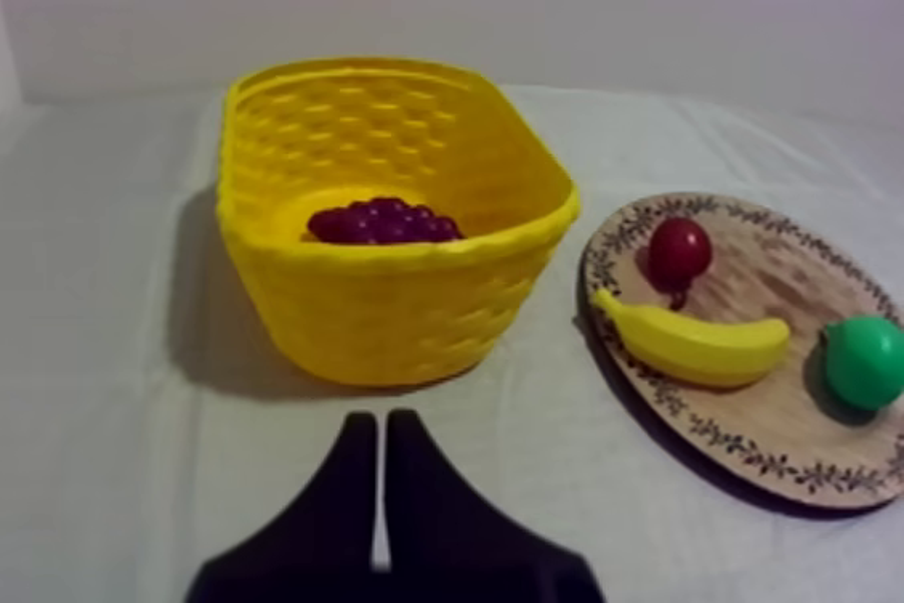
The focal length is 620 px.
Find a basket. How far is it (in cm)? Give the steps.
Location: (388, 313)
Edges: (218, 222), (574, 222)
Size in pixels = 574 - 218 = 356 px
Real size ≈ 17.6 cm
Depth = focal length × real size / size in pixels = 620 × 17.6 / 356 = 30.7 cm
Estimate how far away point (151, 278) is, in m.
0.425
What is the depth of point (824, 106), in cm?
70.4
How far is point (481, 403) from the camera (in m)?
0.353
